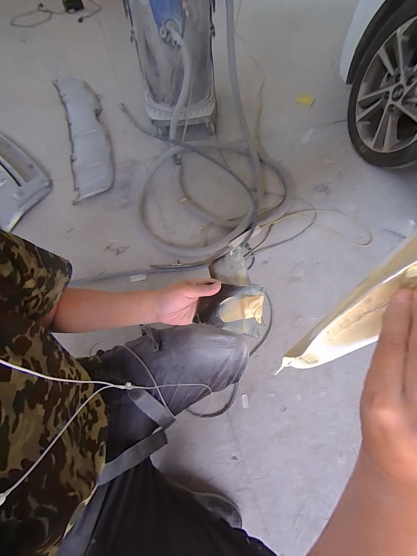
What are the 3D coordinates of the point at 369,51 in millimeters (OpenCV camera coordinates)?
(733, -1035, 1039)

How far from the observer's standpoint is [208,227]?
3.399 ft

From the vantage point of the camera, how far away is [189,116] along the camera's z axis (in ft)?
3.932

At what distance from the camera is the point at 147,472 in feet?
1.401

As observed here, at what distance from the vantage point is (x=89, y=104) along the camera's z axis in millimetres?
1392

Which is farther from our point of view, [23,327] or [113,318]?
[113,318]

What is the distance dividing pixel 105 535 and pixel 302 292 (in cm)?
84.3

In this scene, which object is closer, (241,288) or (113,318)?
(241,288)

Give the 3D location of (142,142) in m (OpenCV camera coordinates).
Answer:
(-0.360, -0.735, 1.237)

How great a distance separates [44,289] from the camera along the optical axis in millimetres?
354

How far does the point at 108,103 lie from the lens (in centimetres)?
143.8

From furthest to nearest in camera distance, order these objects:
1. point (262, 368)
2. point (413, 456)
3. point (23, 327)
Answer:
point (262, 368) > point (23, 327) > point (413, 456)

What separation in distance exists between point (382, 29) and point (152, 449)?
1.723 metres

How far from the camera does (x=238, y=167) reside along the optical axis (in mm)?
1161

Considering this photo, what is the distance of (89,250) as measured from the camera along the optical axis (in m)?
0.998

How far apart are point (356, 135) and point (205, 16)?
0.910m

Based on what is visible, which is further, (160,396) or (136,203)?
(136,203)

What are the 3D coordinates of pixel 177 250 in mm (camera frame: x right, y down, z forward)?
(-131, -120, 973)

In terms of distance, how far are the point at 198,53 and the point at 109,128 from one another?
2.023ft

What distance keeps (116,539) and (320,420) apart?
0.628 meters

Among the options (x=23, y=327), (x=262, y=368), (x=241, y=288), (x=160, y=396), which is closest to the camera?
(x=23, y=327)

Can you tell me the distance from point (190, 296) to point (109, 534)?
0.394 metres

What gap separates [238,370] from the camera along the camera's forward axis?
0.621 meters
